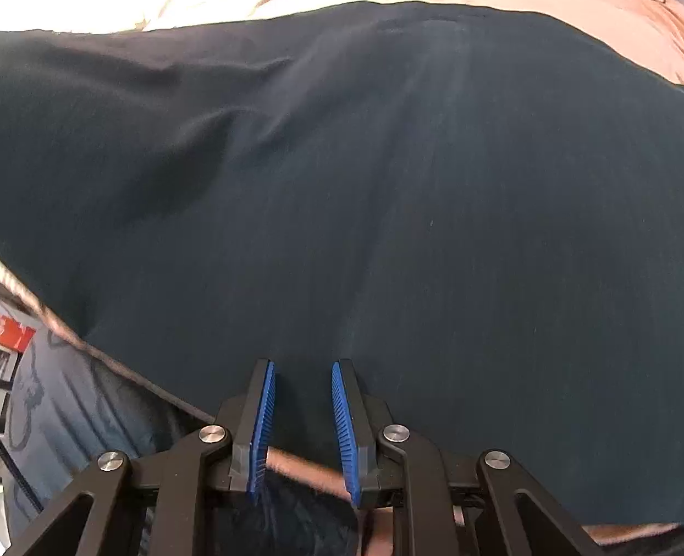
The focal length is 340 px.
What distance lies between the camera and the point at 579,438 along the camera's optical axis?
0.098 metres

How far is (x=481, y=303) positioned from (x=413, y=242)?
3.5 centimetres

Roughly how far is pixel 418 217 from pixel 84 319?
14.6 centimetres

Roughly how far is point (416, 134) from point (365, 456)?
139 millimetres

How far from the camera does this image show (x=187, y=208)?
141 mm

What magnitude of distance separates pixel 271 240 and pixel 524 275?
10.1 centimetres

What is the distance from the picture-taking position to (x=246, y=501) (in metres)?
0.058

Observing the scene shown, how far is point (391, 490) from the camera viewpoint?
0.199 feet

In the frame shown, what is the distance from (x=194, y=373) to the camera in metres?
0.115

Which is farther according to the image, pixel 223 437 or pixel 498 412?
pixel 498 412

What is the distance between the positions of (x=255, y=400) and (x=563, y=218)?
0.143 m

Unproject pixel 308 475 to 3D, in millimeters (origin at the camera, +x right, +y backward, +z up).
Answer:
(-9, -99, -63)

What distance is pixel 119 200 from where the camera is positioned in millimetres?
129

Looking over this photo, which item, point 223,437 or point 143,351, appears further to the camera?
point 143,351

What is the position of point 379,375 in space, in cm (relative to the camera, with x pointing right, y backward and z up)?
(1.3, -11.4, -3.3)

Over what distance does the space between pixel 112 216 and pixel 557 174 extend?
20.7 centimetres

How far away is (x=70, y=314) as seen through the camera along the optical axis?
11.4cm

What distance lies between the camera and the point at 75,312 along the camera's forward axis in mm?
116

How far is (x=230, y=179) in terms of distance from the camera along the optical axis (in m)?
0.147

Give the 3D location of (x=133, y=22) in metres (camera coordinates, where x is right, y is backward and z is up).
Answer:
(-0.448, -0.523, 0.592)
